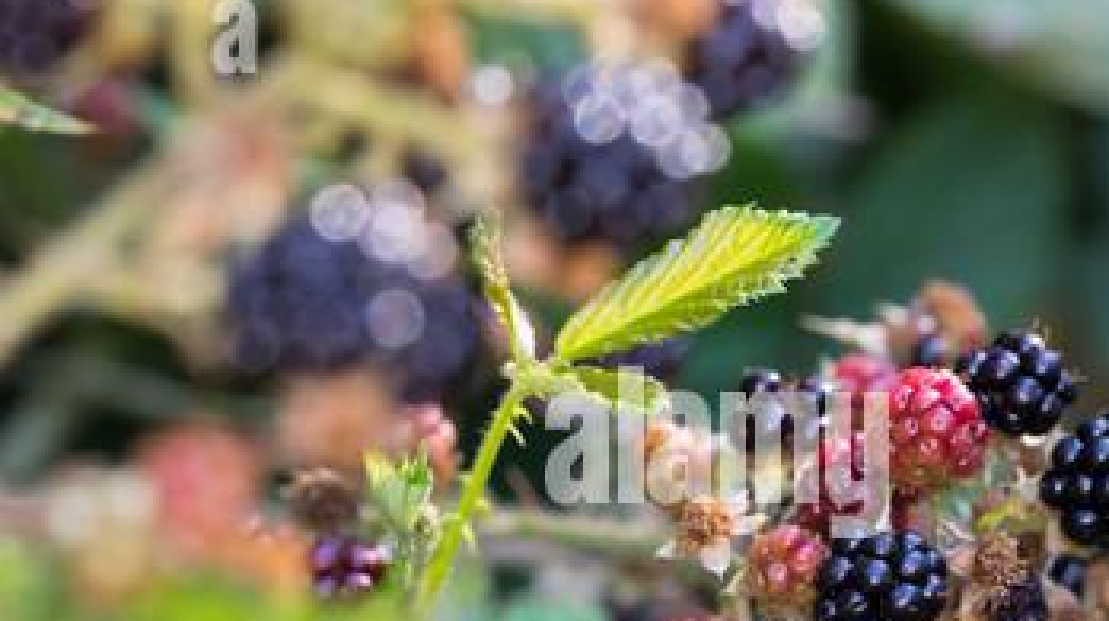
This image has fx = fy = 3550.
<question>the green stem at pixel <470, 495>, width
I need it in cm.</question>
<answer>0.3</answer>
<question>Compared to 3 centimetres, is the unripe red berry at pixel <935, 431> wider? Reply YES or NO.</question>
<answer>NO</answer>
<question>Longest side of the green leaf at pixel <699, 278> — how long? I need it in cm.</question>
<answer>3.3</answer>
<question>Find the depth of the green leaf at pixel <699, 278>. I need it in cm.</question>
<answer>39.0</answer>
